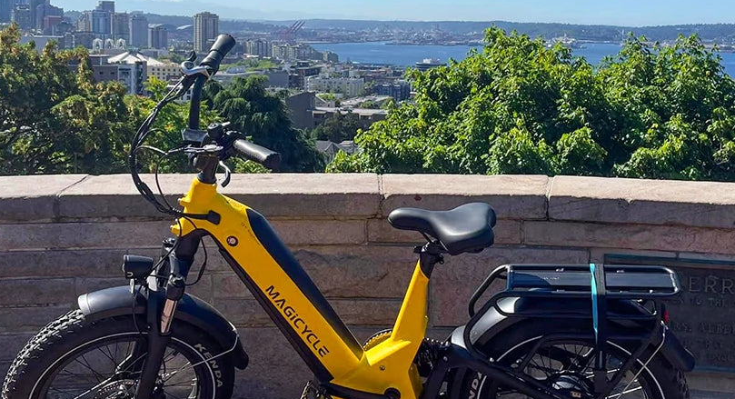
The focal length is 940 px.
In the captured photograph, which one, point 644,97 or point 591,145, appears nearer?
point 591,145

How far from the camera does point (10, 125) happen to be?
3216cm

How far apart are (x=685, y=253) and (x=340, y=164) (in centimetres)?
1963

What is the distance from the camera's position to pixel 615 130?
20048mm

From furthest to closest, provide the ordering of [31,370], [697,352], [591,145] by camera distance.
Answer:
1. [591,145]
2. [697,352]
3. [31,370]

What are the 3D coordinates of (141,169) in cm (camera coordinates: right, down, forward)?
(-599, -80, 2532)

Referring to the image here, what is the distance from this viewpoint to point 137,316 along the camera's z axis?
3.21 m

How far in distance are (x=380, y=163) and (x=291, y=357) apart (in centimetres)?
1787

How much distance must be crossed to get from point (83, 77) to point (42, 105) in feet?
5.84

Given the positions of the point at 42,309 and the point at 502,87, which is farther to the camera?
the point at 502,87

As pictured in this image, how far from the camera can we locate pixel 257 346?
13.2ft

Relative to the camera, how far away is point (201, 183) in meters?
3.16

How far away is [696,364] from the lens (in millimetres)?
3774

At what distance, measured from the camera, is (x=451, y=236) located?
2.96 meters

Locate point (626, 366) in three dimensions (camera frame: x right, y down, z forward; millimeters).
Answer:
(823, 531, 2930)

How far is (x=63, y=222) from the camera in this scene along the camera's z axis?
387cm

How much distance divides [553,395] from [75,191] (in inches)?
82.9

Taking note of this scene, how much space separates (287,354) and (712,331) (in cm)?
176

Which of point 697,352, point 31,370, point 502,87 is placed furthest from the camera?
point 502,87

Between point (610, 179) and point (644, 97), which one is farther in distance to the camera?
point (644, 97)

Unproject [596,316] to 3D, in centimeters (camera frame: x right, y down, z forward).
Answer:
(72, 37, 292)

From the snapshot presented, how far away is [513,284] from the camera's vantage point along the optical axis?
2989 millimetres

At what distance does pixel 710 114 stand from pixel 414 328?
1902cm
